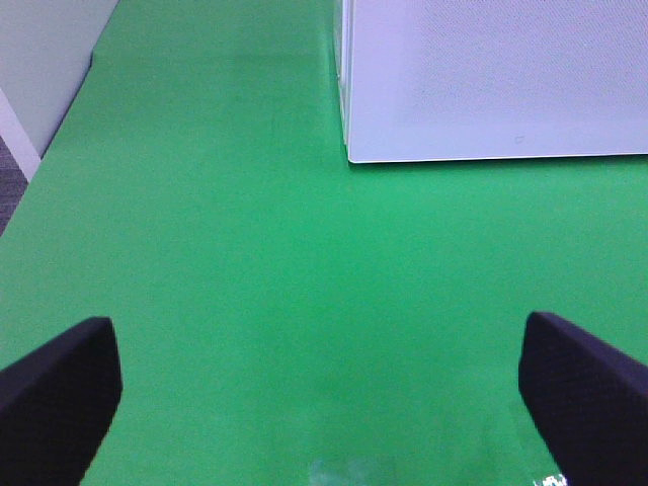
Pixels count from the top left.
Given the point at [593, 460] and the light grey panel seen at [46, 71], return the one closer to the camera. the point at [593, 460]
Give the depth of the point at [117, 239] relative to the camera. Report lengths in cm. roughly 49.3 cm
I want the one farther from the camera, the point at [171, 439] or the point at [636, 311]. the point at [636, 311]
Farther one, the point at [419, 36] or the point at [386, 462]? the point at [419, 36]
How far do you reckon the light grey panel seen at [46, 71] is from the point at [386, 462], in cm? roughly 57.9 cm
